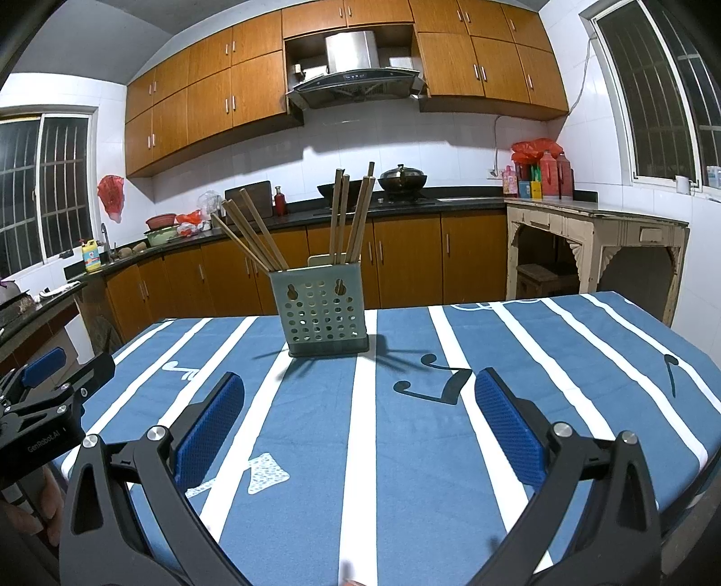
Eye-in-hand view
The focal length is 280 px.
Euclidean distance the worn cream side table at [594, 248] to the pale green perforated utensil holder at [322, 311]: 88 cm
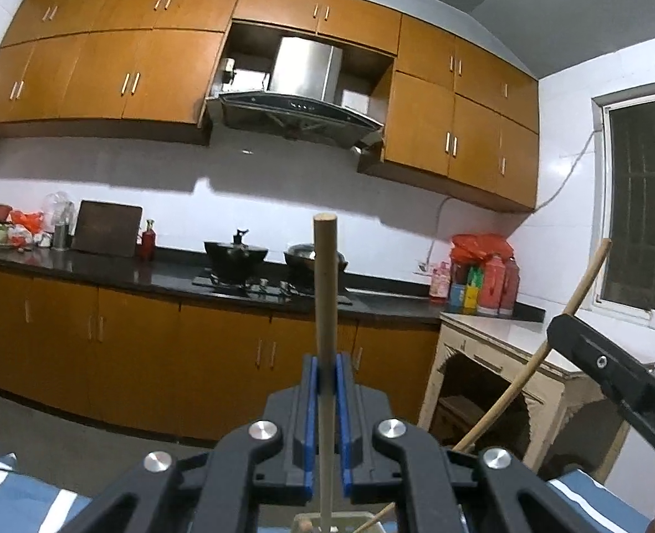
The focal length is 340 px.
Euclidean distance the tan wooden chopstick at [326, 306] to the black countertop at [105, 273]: 149 cm
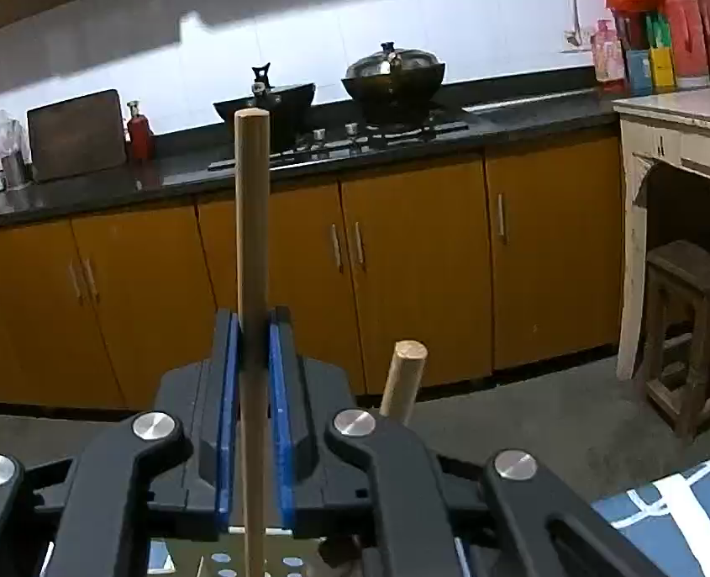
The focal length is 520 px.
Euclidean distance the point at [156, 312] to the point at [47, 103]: 103 cm
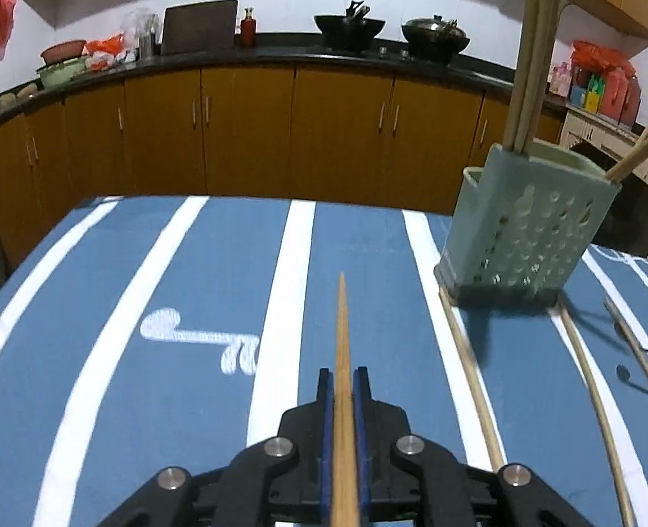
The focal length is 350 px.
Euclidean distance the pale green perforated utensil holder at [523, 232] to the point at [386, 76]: 116 cm
